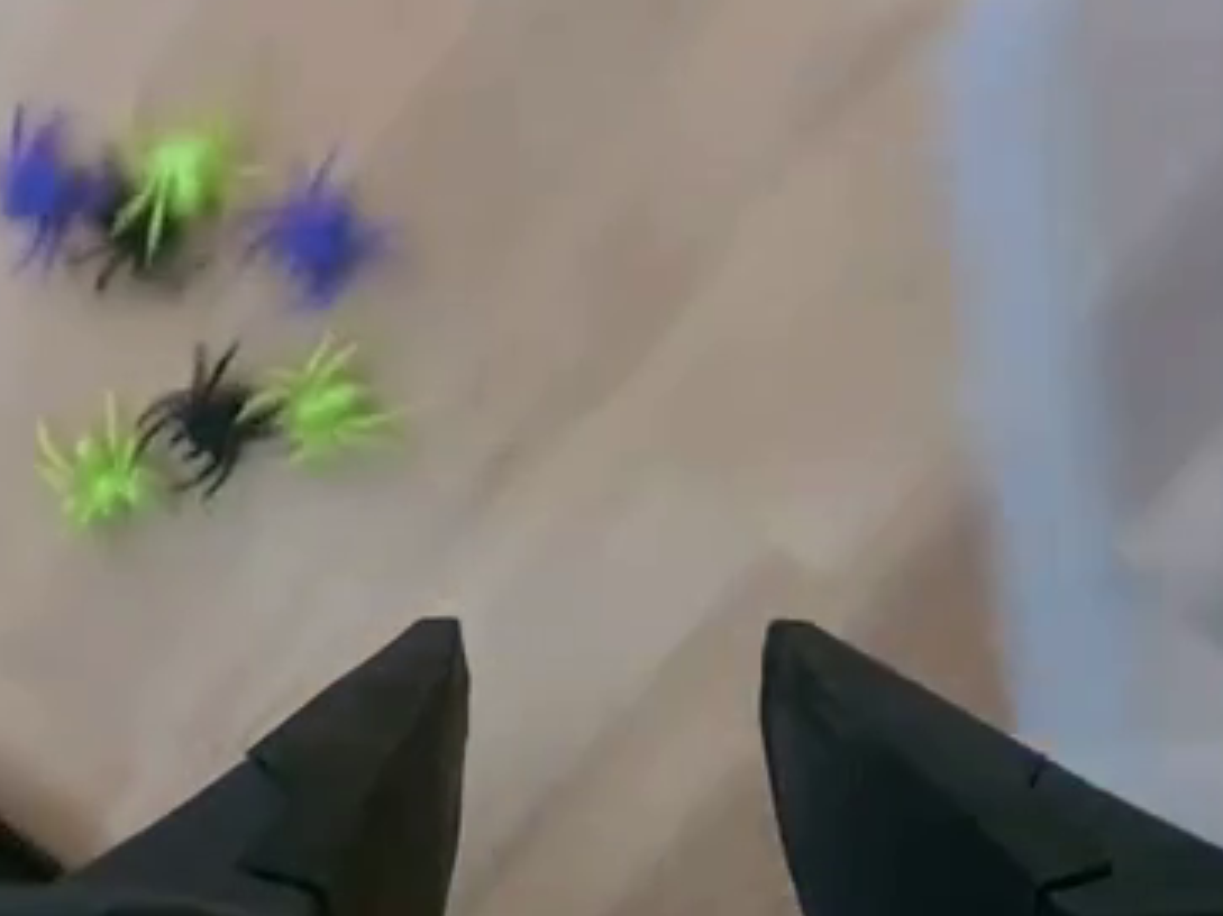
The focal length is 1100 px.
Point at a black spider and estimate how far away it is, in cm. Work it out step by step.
Location: (207, 422)
Edge pixels: (178, 390), (245, 447)
Size in the image = sqrt((245 - 178)^2 + (447 - 390)^2) = 88 px
Real size: about 1.9 cm
Distance = focal length * real size / size in the image = 1100 * 1.9 / 88 = 23.8 cm
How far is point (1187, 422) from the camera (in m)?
0.24
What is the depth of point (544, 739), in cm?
25.7
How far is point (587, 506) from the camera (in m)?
0.24
